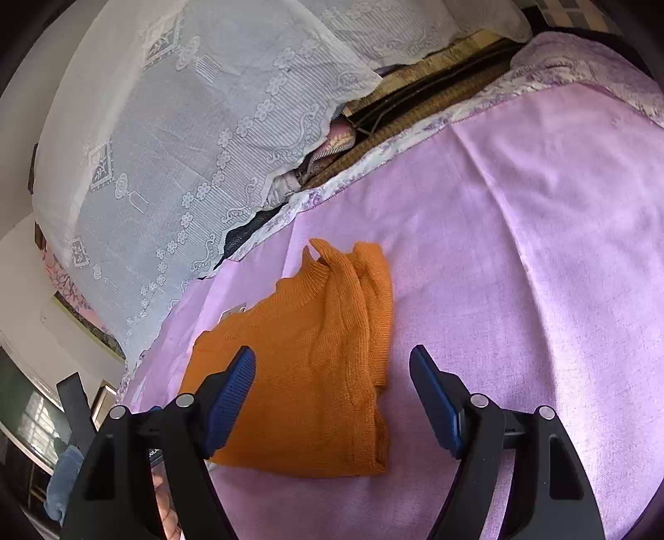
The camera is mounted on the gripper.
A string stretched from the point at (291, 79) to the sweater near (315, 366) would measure 0.508 metres.
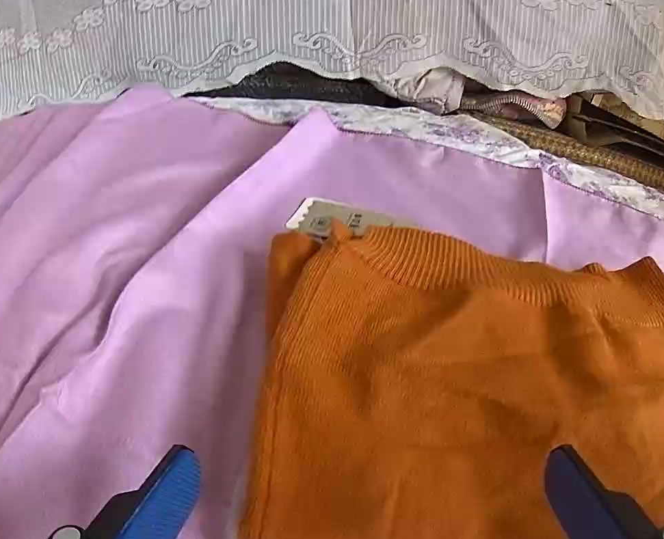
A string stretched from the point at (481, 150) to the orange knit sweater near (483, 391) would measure 0.304 metres.
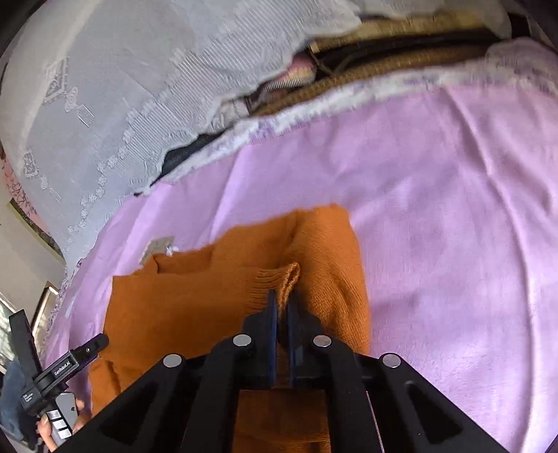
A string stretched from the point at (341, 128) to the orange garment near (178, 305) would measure 0.216 metres.
